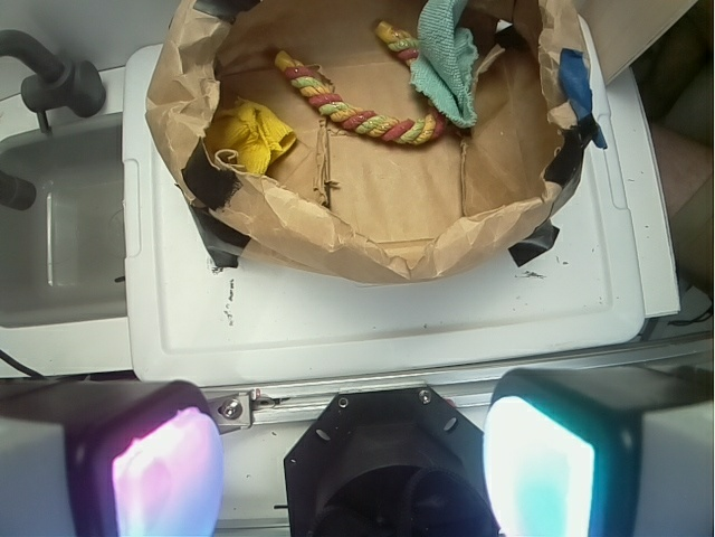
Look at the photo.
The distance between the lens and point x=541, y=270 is 28.5 centimeters.
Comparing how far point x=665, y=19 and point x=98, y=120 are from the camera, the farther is point x=98, y=120.
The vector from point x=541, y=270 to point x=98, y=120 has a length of 40.8 centimeters.
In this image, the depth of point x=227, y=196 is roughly 18.4 centimeters.
